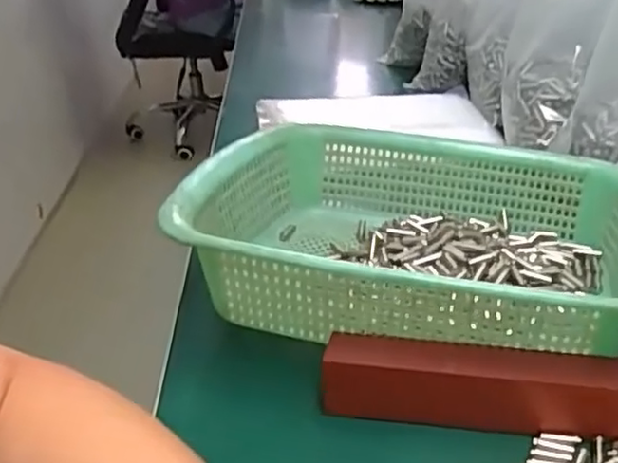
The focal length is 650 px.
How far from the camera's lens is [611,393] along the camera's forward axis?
12.17 inches

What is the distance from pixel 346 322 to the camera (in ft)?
1.206

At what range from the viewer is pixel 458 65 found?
85.2cm

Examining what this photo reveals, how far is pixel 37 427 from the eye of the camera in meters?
0.296

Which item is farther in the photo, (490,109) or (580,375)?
(490,109)

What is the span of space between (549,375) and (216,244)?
0.607ft

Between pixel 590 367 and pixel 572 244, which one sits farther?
pixel 572 244

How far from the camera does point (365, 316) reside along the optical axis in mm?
364

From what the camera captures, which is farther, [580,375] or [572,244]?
[572,244]

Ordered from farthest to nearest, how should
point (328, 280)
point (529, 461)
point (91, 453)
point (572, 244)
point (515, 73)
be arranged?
point (515, 73) → point (572, 244) → point (328, 280) → point (529, 461) → point (91, 453)

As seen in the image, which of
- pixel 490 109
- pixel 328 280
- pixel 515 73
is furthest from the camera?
pixel 490 109

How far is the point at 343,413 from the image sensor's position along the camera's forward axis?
356 millimetres

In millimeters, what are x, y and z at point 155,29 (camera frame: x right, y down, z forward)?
(-542, -739, 2558)

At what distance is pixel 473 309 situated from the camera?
0.401 m

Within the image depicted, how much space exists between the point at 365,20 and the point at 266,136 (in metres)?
1.099

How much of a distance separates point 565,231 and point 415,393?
0.234 metres

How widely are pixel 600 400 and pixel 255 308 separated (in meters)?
0.196

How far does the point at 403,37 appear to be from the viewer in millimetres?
953

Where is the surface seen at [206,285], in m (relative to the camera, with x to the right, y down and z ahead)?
(-0.057, 0.031, 0.396)

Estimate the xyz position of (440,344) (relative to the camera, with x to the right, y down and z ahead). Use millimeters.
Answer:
(72, 62, 348)

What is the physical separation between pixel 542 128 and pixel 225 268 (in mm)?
394

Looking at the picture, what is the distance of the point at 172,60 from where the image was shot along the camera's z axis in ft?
8.506

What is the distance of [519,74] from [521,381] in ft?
1.385
